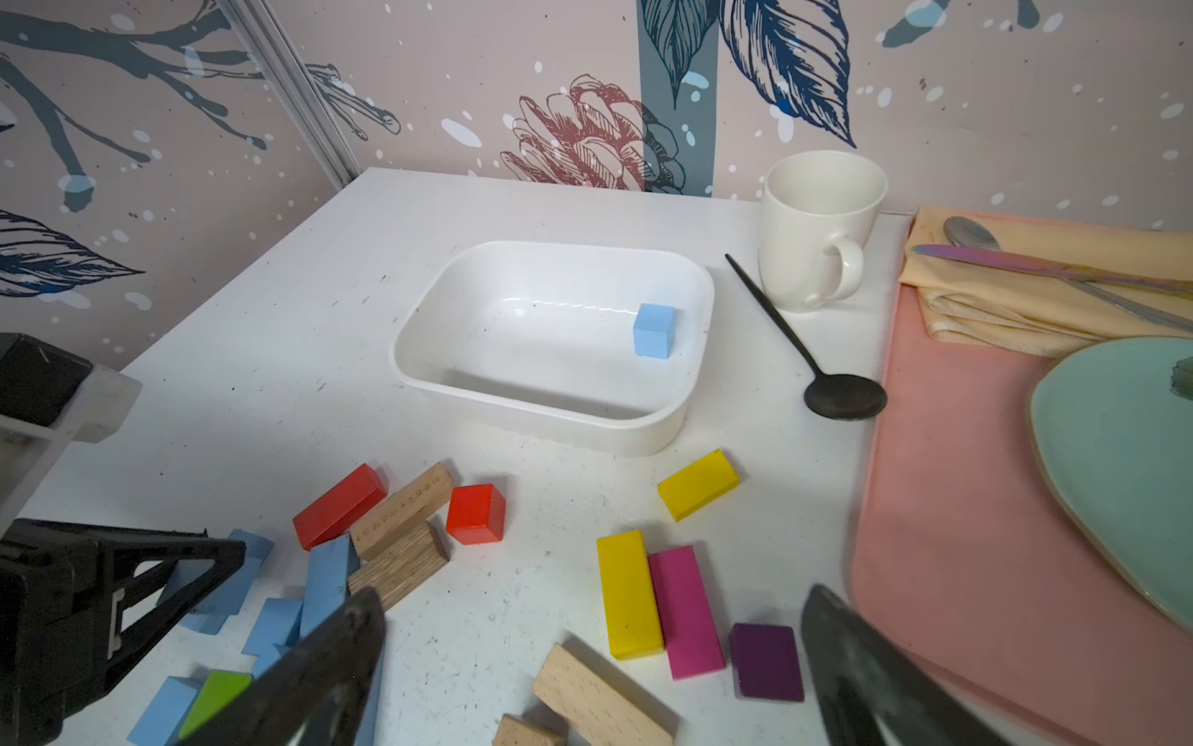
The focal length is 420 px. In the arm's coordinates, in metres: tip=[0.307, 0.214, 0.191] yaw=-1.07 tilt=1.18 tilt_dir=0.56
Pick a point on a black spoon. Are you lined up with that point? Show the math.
Black spoon: at (839, 393)
Going straight down, the gripper lands at: (640, 694)
Error right in the image ≈ 0.153 m
Error up in the image ≈ 0.159 m
Image right, in the arm's axes = (cos(yaw), sin(yaw)) = (cos(-1.07), sin(-1.07)) = (0.480, -0.877)
Image up, in the arm's axes = (-sin(yaw), cos(yaw)) = (0.877, 0.480)
Move = error right * image right + error up * image up = 0.153 * (0.480, -0.877) + 0.159 * (0.877, 0.480) = (0.213, -0.058) m
Target = tip + move = (0.307, 0.214) + (0.213, -0.058) = (0.520, 0.156) m
Length of the move = sqrt(0.213^2 + (-0.058)^2) = 0.221 m
Lined up (within 0.02 m)? 0.221 >= 0.02, so no
